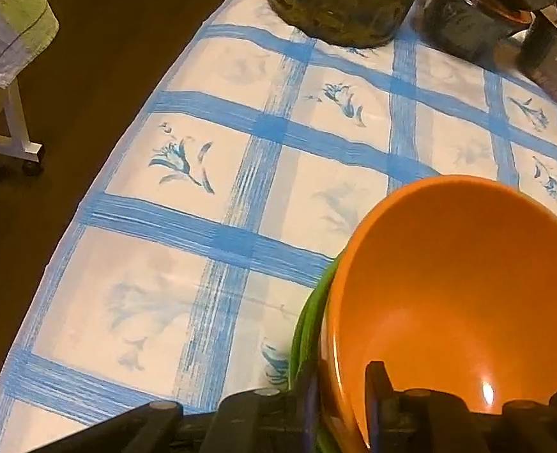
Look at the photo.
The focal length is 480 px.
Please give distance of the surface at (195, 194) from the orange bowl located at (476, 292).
Around 19.4 centimeters.
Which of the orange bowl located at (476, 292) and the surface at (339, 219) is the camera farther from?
The surface at (339, 219).
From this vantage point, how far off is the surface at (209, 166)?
About 33.8 centimeters.
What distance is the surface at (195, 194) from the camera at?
Maybe 32.2 centimeters.
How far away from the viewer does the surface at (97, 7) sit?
I'd estimate 117.3 centimeters.
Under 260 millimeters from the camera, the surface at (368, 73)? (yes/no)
no
